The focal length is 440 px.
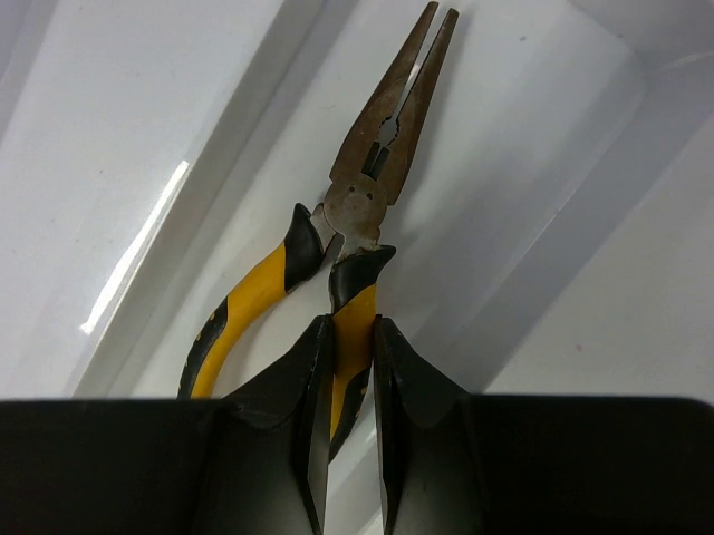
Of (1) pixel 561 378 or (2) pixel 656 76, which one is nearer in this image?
(2) pixel 656 76

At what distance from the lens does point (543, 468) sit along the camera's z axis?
3.0 cm

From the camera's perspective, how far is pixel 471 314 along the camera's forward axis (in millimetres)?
156

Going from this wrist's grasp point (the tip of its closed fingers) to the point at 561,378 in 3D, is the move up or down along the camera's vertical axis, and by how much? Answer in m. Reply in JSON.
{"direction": "down", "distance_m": 0.021}

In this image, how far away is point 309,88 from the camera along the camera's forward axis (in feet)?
0.460

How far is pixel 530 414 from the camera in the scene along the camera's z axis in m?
0.033

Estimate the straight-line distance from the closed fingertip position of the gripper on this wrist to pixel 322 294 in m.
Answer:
0.017

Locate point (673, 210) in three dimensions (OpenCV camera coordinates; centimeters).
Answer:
(10.5, -1.8, 14.2)

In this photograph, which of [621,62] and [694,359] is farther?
[694,359]

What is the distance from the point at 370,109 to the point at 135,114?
0.262 ft

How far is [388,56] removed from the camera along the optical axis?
0.136 metres

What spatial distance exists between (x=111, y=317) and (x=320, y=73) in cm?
11.6

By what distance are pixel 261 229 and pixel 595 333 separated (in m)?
0.123

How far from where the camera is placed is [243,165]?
14.7 cm

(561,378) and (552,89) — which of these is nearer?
(552,89)

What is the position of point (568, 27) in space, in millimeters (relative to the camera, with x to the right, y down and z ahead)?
(65, -72, 131)

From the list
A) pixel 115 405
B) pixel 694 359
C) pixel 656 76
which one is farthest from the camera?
pixel 694 359

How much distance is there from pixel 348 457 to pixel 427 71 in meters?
0.141

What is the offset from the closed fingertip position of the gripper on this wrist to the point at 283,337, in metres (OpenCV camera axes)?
(-0.025, 0.005, 0.013)

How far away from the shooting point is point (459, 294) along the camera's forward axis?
0.154m

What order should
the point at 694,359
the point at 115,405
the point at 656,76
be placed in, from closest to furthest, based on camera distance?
the point at 115,405
the point at 656,76
the point at 694,359

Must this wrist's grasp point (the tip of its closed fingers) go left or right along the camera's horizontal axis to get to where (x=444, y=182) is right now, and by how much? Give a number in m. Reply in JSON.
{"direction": "right", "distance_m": 0.030}

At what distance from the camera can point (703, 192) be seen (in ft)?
0.460

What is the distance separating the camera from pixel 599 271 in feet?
0.489

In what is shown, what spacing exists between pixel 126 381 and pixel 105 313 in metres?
0.028

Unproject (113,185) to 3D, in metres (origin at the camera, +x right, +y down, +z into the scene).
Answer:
(-0.083, -0.028, 0.152)
